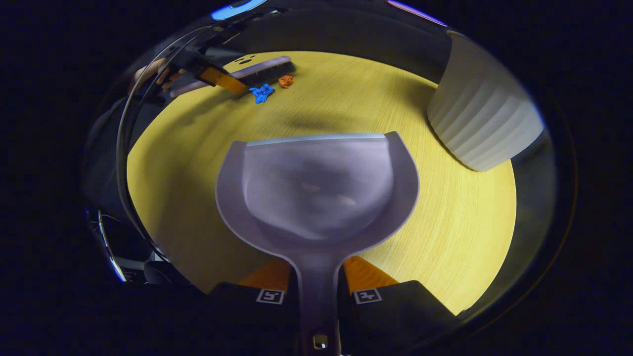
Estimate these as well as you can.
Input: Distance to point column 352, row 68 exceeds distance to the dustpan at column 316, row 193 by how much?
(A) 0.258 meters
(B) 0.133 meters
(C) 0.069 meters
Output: B
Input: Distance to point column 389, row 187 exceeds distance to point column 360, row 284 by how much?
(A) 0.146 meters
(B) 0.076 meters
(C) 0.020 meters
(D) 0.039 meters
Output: B
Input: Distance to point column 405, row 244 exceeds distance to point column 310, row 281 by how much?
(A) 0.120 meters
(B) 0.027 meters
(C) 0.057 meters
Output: C
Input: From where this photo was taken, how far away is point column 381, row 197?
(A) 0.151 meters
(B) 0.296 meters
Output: A
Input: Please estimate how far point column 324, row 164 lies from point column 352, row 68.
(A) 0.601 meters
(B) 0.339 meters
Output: B
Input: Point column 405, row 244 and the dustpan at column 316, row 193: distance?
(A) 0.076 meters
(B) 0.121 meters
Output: B
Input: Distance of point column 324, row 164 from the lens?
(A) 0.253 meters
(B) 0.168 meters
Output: B
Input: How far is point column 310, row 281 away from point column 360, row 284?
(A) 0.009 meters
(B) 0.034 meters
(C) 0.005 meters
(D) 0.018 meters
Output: B
